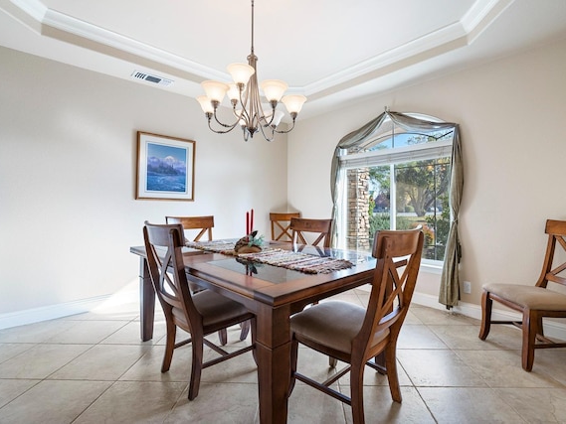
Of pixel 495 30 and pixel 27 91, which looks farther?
pixel 27 91

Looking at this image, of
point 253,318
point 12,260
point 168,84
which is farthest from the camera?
point 168,84

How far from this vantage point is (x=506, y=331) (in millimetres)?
2305

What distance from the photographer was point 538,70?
2243mm

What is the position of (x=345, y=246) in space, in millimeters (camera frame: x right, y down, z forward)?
(921, 508, 3907)

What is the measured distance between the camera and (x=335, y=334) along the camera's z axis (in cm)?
133

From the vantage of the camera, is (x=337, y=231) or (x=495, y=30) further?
(x=337, y=231)

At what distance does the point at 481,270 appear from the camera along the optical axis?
2580mm

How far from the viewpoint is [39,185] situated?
267 cm

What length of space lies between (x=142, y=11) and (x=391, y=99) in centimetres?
264

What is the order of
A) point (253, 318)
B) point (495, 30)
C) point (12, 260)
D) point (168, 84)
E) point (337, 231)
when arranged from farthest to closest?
point (337, 231), point (168, 84), point (12, 260), point (495, 30), point (253, 318)

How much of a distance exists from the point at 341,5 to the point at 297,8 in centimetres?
34

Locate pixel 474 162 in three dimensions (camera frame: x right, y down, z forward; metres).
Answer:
(1.91, -0.49, 2.60)

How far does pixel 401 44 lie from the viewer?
2560mm

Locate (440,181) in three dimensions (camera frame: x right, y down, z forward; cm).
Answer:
(176, -34, 294)

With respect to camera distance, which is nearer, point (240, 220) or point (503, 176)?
point (503, 176)

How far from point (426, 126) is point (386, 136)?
612 millimetres

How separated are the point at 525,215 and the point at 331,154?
7.59 ft

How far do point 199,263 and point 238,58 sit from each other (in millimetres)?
2318

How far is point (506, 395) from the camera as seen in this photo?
1504 millimetres

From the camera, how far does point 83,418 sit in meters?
1.43

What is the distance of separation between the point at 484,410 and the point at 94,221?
3.57 m

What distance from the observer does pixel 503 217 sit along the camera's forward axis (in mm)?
2430
